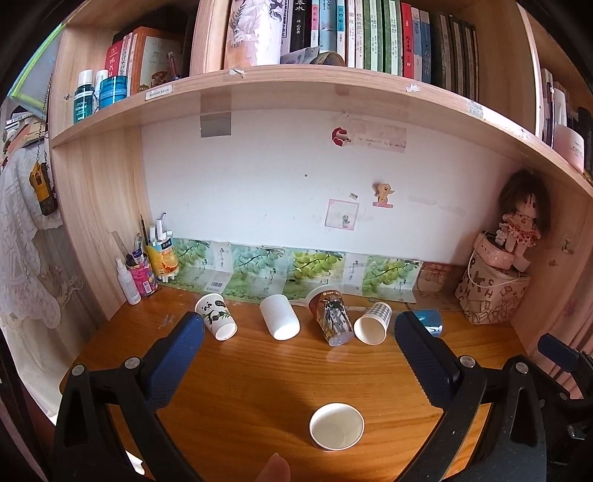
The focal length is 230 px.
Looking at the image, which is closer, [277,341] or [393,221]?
[277,341]

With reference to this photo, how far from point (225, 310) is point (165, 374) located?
40.4 cm

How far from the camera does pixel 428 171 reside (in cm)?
44.6

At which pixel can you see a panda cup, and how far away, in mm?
(216, 316), 426 mm

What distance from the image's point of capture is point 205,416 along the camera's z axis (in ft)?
0.929

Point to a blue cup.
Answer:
[428, 322]

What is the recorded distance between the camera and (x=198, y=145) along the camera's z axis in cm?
48.1

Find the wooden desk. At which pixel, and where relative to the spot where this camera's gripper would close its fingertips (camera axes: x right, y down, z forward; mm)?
[259,375], offset (-70, 203, 245)

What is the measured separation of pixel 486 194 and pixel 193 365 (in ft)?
2.633

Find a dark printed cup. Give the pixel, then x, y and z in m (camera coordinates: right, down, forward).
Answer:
(333, 323), at (0.070, 0.147, 0.427)

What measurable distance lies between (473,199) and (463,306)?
30.3 centimetres

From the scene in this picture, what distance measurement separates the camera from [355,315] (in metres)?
0.523

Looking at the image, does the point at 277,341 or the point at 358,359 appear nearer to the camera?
the point at 358,359

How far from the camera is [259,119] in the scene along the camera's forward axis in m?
0.442

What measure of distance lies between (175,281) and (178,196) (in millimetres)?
245

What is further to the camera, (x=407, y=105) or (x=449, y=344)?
(x=449, y=344)

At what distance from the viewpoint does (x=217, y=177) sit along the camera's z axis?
51.8cm

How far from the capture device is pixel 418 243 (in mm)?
535

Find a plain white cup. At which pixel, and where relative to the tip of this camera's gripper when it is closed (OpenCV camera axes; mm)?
[279, 322], offset (-36, 112, 304)

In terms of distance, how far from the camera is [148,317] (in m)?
0.464

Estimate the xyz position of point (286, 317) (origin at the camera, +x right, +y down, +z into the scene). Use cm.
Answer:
(-2.1, 14.1, 44.4)

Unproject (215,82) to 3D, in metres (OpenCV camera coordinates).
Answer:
(-0.078, -0.156, 0.163)

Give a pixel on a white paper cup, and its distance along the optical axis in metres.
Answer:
[336,431], 0.276 metres
